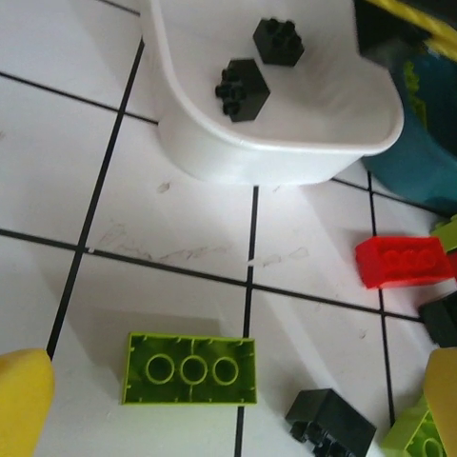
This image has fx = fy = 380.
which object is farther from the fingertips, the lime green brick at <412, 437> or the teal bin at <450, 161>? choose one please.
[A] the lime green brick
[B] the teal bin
[B] the teal bin
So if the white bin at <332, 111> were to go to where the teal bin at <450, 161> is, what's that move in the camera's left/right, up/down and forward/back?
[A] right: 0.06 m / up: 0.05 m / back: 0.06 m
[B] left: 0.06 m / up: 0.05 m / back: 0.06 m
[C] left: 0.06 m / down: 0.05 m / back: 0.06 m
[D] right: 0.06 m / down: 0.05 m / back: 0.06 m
[D] right: 0.06 m / down: 0.05 m / back: 0.06 m
